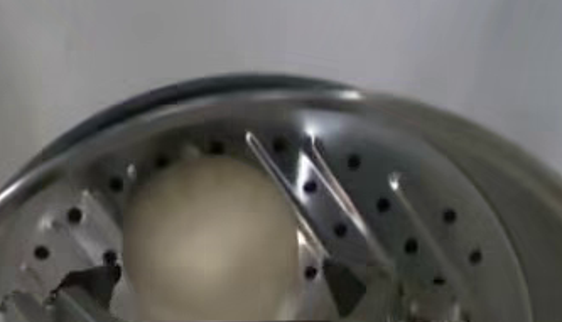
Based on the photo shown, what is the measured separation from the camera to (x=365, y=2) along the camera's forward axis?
39.7 cm

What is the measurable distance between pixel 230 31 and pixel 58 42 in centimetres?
11.8

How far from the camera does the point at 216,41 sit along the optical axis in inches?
15.01

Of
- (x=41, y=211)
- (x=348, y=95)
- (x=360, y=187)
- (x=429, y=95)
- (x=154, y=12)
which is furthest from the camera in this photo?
(x=429, y=95)

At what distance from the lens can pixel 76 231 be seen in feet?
0.78

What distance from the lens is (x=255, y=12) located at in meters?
0.38

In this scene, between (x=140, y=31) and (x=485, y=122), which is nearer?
(x=140, y=31)

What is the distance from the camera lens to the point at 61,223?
23.6cm

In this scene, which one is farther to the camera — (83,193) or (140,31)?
(140,31)

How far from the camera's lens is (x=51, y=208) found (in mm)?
232

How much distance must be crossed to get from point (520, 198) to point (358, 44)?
0.18 meters

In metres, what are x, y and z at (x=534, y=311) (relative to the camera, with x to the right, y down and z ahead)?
(0.122, 0.073, 0.289)

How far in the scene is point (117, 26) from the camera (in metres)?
0.36

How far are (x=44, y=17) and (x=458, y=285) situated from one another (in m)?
0.30

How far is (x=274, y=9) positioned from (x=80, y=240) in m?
0.22

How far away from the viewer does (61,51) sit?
14.19 inches

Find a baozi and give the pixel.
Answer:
[208, 238]

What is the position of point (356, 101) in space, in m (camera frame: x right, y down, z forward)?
(0.023, -0.019, 0.180)
